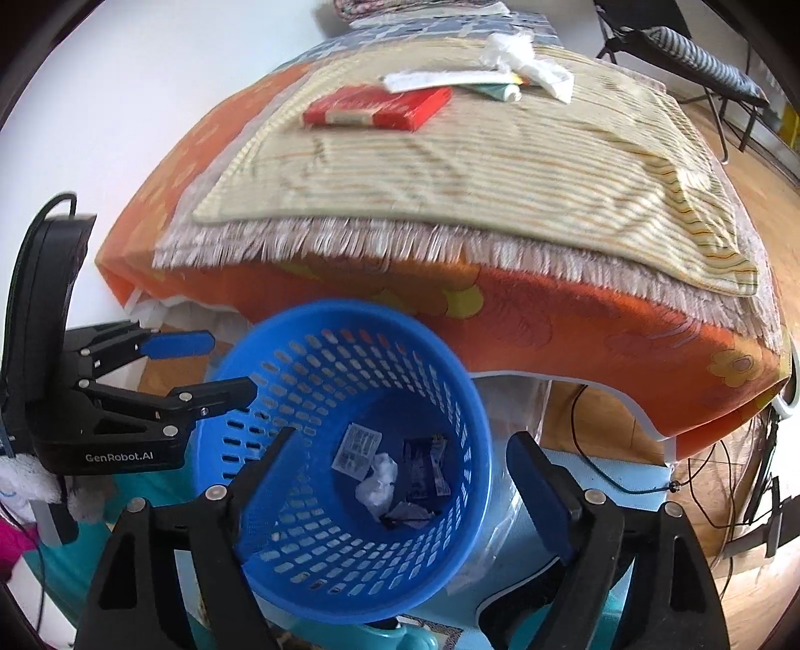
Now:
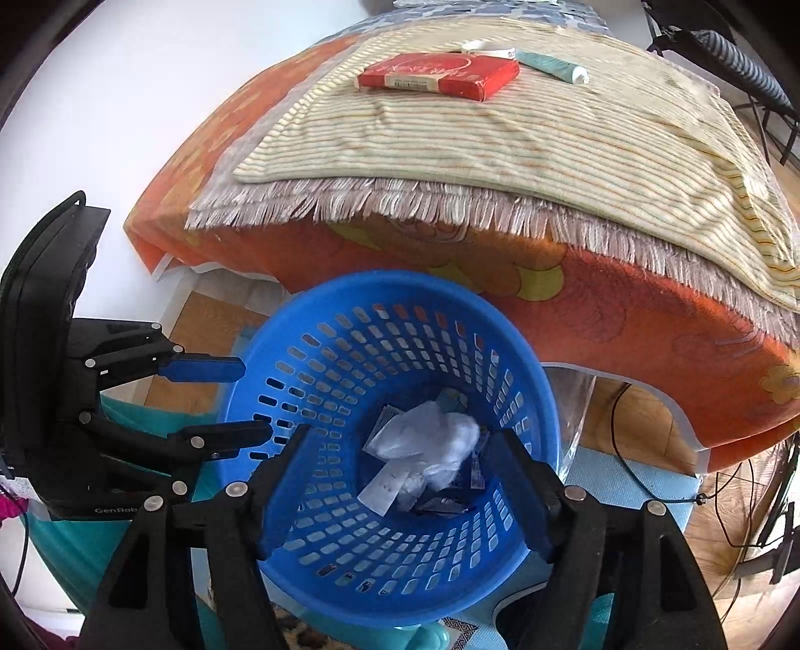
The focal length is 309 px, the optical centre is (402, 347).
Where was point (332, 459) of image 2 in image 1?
[302, 478]
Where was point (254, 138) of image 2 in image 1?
[212, 176]
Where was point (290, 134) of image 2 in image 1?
[242, 174]
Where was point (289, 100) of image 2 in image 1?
[244, 136]
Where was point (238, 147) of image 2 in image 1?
[198, 186]
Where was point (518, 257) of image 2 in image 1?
[437, 281]
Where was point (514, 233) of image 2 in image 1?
[430, 259]
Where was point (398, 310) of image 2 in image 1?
[345, 335]
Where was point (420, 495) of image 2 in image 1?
[389, 506]
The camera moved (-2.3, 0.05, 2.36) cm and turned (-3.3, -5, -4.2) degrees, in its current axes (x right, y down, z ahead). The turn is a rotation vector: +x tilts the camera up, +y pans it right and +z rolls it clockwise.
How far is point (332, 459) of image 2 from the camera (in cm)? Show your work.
In image 1: (302, 478)
Lens distortion: too large to triangulate
Depth: about 36.2 cm
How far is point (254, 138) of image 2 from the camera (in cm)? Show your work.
In image 1: (212, 176)
Lens distortion: too large to triangulate
Depth: about 27.3 cm
